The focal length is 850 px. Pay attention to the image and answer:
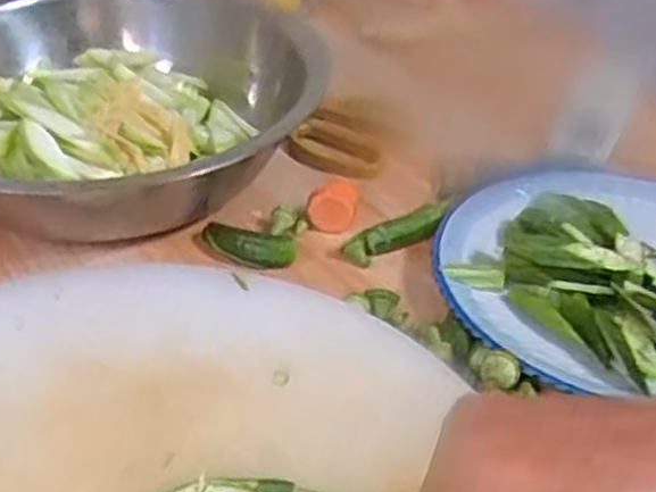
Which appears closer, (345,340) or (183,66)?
(345,340)

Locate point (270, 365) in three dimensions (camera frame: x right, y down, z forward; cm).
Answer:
(-3.2, 6.6, 46.7)

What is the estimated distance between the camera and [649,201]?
627 millimetres

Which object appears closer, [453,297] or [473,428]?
[473,428]

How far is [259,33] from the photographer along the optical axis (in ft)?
2.357

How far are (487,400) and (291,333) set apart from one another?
0.737ft

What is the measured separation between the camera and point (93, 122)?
0.582m

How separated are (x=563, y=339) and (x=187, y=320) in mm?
226

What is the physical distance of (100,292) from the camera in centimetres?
51.0

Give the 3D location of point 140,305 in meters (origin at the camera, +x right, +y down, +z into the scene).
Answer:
(-0.112, 0.035, 0.505)

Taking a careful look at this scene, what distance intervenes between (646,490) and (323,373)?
24.0cm

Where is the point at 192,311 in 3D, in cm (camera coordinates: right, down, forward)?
(-8.0, 3.9, 50.1)

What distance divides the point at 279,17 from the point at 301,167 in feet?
0.408

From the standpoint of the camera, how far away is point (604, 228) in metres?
0.581

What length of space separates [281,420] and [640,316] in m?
0.228

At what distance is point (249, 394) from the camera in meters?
0.454

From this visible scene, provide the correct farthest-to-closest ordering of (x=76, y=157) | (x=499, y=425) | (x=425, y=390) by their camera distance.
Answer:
(x=76, y=157) → (x=425, y=390) → (x=499, y=425)

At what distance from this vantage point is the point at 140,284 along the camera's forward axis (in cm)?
51.8

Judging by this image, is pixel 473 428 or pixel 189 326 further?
pixel 189 326

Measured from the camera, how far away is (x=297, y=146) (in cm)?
69.1

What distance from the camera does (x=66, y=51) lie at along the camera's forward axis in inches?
27.02

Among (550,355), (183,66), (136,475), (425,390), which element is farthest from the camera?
(183,66)

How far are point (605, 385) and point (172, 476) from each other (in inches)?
9.63
